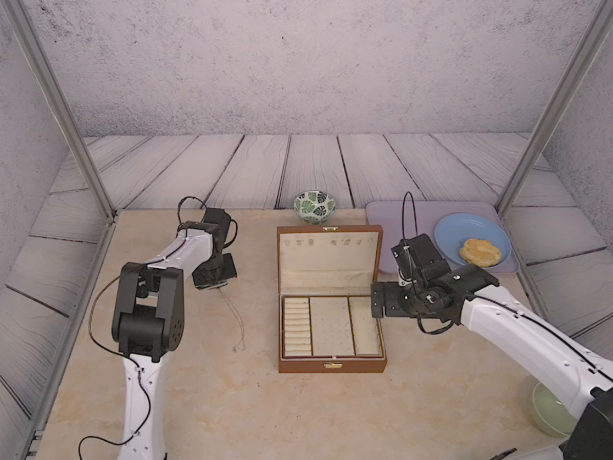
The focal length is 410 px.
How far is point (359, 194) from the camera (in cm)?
122.6
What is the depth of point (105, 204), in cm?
122.5
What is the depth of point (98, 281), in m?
1.084
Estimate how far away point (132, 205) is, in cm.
126.4
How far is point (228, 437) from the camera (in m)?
0.833
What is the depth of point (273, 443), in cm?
82.5
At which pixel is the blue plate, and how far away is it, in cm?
(450, 235), 113.1 cm
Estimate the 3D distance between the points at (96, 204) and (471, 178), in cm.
108.7
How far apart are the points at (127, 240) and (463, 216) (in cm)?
95.6
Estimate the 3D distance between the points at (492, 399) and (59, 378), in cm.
93.9
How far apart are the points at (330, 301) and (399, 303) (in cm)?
23.5
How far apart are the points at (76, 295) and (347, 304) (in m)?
0.710
